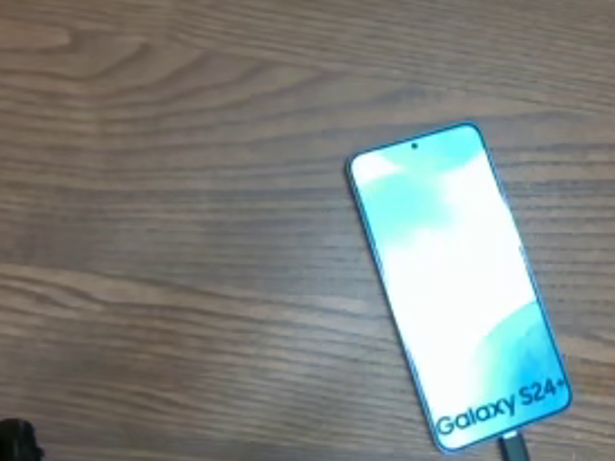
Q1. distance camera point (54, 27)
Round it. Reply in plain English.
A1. Point (54, 27) is at a depth of 39 cm.

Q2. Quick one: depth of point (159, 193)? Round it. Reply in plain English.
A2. The camera sees point (159, 193) at a depth of 38 cm.

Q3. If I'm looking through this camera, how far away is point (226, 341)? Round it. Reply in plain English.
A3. Point (226, 341) has a depth from the camera of 37 cm.

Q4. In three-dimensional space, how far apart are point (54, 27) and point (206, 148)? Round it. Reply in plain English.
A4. In the real scene, point (54, 27) and point (206, 148) are separated by 10 cm, point to point.

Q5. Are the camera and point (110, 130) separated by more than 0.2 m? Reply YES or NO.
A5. YES.

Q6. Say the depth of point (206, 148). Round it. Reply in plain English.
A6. Point (206, 148) is at a depth of 38 cm.

